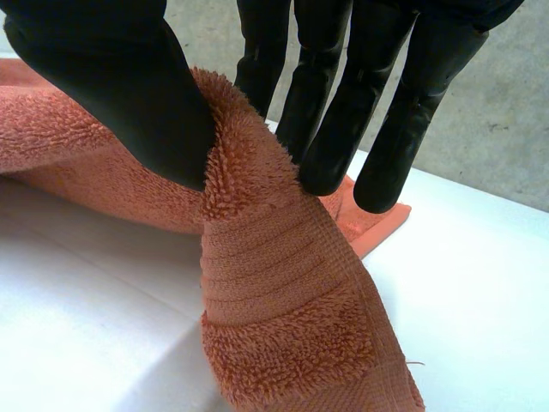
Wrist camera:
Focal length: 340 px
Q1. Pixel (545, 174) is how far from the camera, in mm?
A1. 547

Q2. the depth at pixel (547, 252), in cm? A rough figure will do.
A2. 43

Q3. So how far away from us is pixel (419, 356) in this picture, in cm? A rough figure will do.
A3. 25

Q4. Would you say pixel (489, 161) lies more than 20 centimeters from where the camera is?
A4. Yep

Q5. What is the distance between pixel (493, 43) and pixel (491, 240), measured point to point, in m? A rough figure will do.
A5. 0.32

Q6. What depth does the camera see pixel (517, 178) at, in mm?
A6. 566

